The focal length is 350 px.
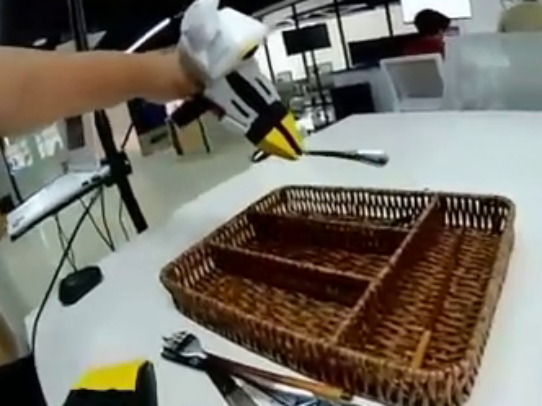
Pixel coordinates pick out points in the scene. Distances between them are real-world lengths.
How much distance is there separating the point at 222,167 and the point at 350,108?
76.38 inches

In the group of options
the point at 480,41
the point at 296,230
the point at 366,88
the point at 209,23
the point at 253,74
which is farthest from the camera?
the point at 366,88

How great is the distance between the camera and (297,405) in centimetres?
23.8

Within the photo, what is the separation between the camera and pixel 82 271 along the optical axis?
0.558 m

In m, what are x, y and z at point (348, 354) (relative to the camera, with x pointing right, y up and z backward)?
(0.050, -0.104, -0.214)

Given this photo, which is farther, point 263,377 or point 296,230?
point 296,230

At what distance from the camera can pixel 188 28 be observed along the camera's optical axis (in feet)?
0.993

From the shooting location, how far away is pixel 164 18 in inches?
215.30

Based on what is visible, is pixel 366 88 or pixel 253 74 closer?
pixel 253 74

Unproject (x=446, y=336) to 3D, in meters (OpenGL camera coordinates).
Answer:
(0.143, -0.114, -0.246)

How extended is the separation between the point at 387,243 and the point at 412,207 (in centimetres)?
8.3

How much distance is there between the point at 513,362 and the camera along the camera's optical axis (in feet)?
0.653

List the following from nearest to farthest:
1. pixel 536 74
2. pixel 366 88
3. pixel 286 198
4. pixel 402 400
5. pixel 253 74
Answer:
pixel 402 400 < pixel 253 74 < pixel 286 198 < pixel 536 74 < pixel 366 88

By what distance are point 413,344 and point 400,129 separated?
2.508 feet

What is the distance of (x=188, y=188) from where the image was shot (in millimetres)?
4050

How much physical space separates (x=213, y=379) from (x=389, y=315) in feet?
0.577

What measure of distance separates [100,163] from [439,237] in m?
0.663

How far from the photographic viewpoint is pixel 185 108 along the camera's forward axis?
1.249 ft

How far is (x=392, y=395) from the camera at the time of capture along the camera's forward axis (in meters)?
0.204

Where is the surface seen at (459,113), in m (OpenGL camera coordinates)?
(0.564, 0.285, -0.915)

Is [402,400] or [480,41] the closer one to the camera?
[402,400]

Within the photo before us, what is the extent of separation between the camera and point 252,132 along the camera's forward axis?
0.380 meters

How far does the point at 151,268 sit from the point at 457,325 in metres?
0.472
